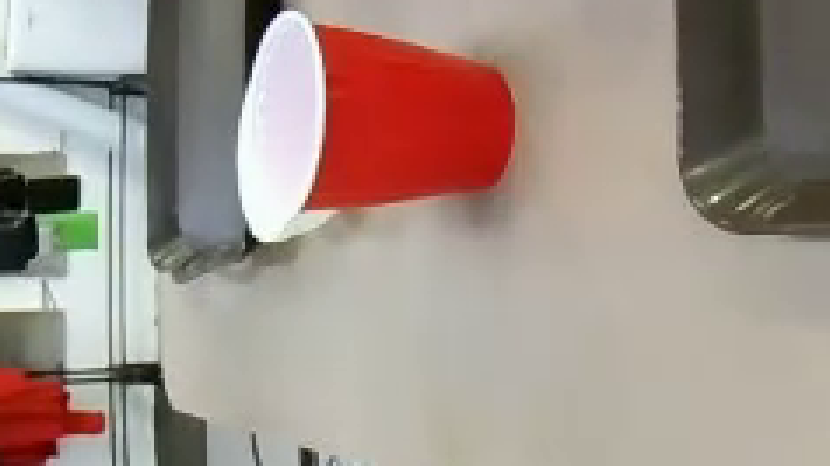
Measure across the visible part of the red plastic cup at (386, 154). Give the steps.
Actual span ≈ 12.8 cm
Edges: (243, 116), (494, 183)
Span in the image = sqrt((494 - 243)^2 + (183 - 116)^2) = 260 px
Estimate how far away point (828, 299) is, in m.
0.430
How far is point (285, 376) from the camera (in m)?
0.879
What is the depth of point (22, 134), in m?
3.715
